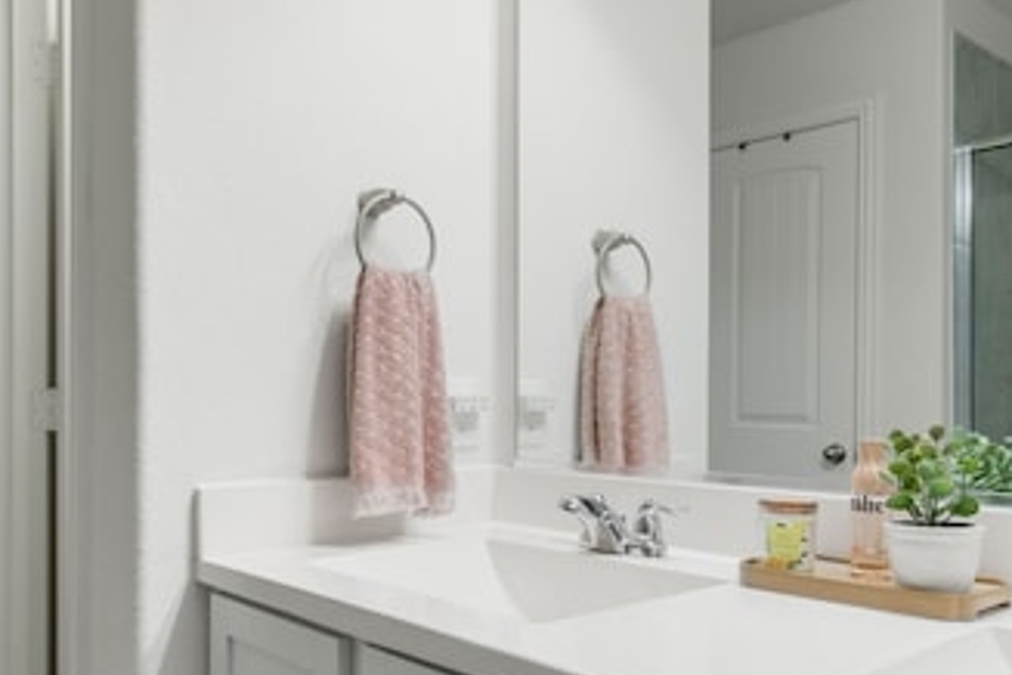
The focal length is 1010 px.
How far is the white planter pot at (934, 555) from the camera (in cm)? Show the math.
Opposite edges: (887, 555), (981, 555)
Physical size ≈ 9.4 cm
Apparent size = 981 - 887 = 94 px
Depth = focal length * physical size / apparent size = 1010 * 9.4 / 94 = 101.0 cm
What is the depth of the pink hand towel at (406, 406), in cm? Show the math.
Opposite edges: (398, 269), (398, 515)
Physical size ≈ 34.6 cm
Apparent size = 515 - 269 = 246 px
Depth = focal length * physical size / apparent size = 1010 * 34.6 / 246 = 142.1 cm
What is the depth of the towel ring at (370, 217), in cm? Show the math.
Opposite edges: (352, 230), (436, 230)
Physical size ≈ 12.2 cm
Apparent size = 436 - 352 = 84 px
Depth = focal length * physical size / apparent size = 1010 * 12.2 / 84 = 146.7 cm
